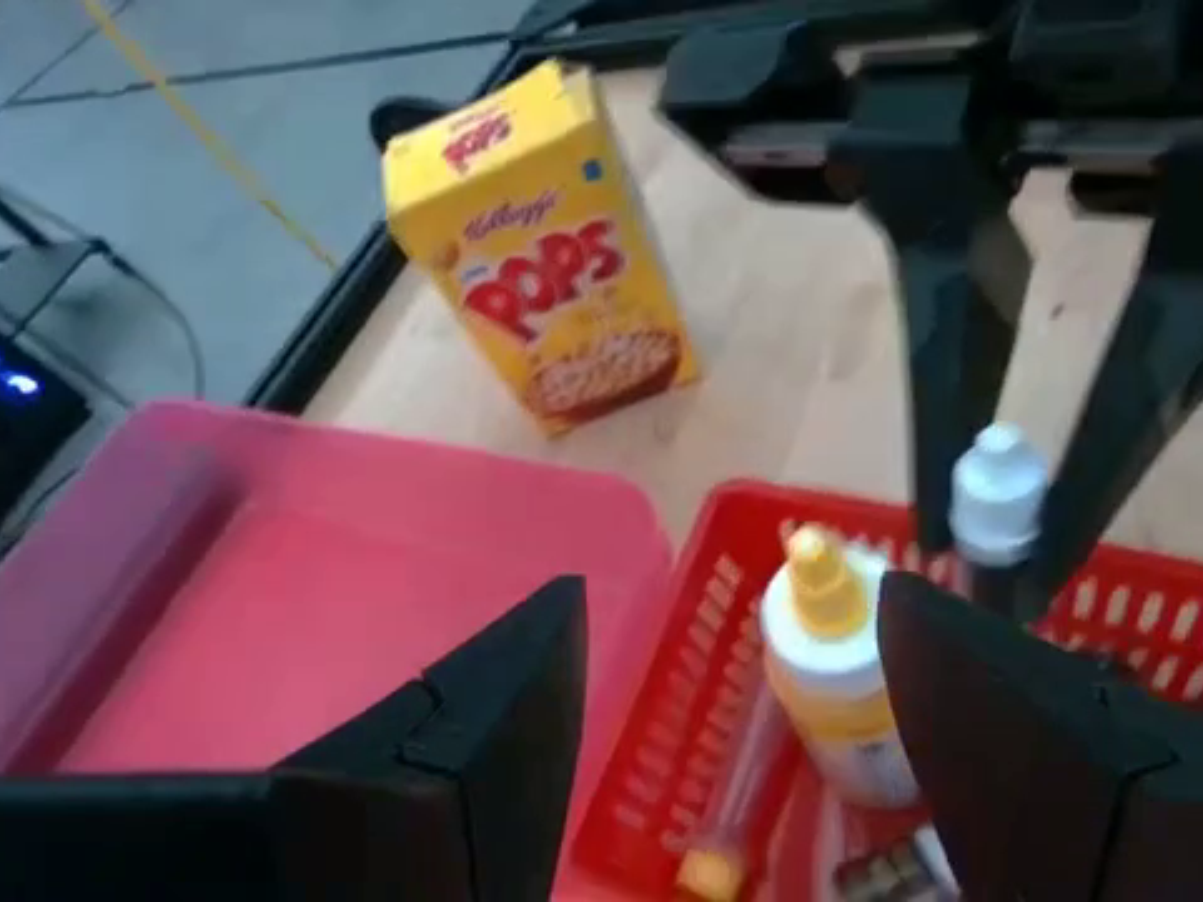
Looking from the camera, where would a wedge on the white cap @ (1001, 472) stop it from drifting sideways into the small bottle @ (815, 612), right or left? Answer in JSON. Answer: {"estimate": "left"}
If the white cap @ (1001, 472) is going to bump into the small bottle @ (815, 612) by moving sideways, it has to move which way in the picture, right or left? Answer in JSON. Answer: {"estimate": "left"}
